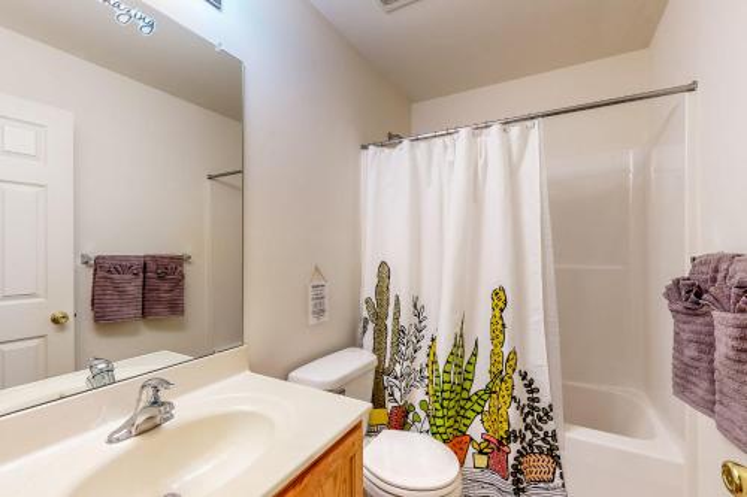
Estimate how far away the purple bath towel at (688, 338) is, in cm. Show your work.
Edge pixels: (686, 276), (699, 411)
Real size ≈ 35.1 cm
Apparent size = √((699 - 686)² + (411 - 276)²) = 136 px
Focal length ≈ 340 px
Distance from the camera = focal length × real size / apparent size = 340 × 35.1 / 136 = 87.8 cm
